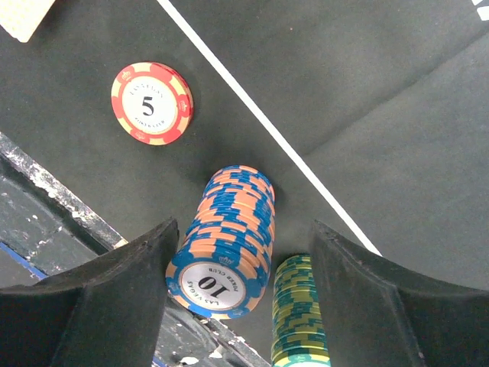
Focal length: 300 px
How much more must the gripper move forward for its fingers to be level with the red chip @ (151, 103)? In cm, please. A rough figure will do. Leave out the unit.
=> 4
In which direction and by how much should the end effector translate sideways to align with the red chip @ (151, 103)? In cm, please. A rough figure will do.
=> left 4
